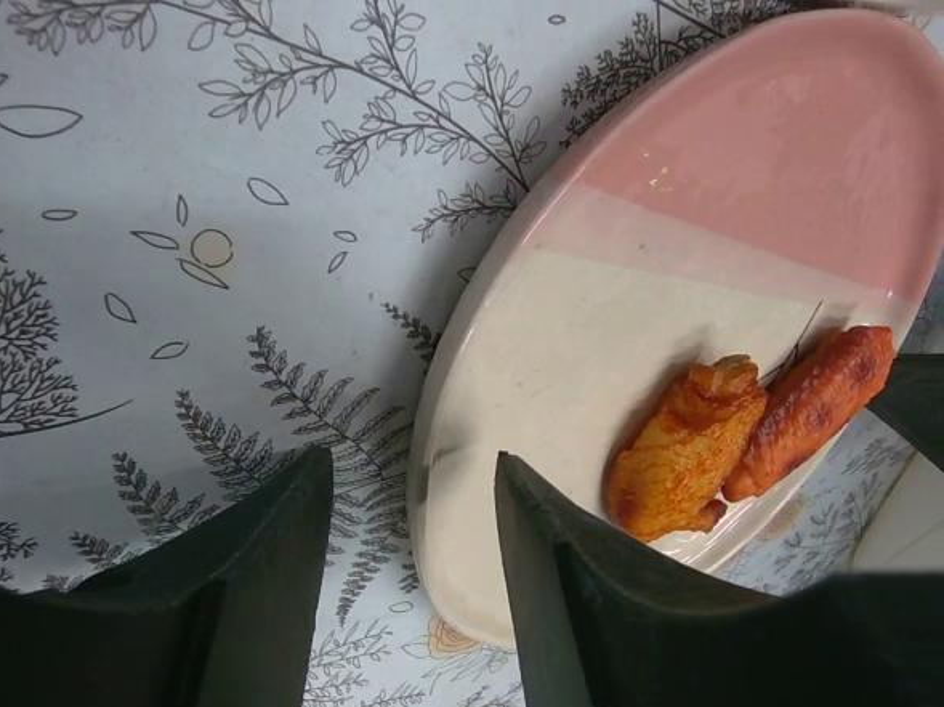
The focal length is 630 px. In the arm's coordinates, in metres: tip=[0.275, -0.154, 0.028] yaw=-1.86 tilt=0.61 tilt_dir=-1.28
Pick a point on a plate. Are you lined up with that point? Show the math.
Plate: pixel (749, 209)
Where the gripper would land if lowered straight down: (405, 458)
Gap right in the image ~ 0.103 m
Gap up in the image ~ 0.047 m
Image right, in the arm's axes = (cos(yaw), sin(yaw)) = (cos(-1.86), sin(-1.86)) = (-0.285, -0.958)
Image up, in the arm's axes = (-sin(yaw), cos(yaw)) = (0.958, -0.285)
Move = gap right * image right + gap up * image up = 0.103 * (-0.285, -0.958) + 0.047 * (0.958, -0.285) = (0.016, -0.112) m
Goal = tip + move = (0.275, -0.154) + (0.016, -0.112) = (0.291, -0.266) m
Distance to move = sqrt(0.016**2 + (-0.112)**2) = 0.113 m
Lined up (within 0.02 m)? 0.113 >= 0.02, so no
